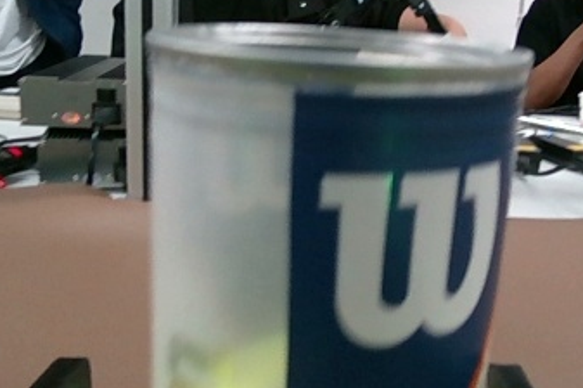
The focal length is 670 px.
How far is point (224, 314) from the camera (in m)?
0.117
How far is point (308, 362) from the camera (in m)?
0.114
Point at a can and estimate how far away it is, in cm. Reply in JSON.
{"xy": [333, 165], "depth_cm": 10.7}
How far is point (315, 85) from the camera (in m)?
0.103
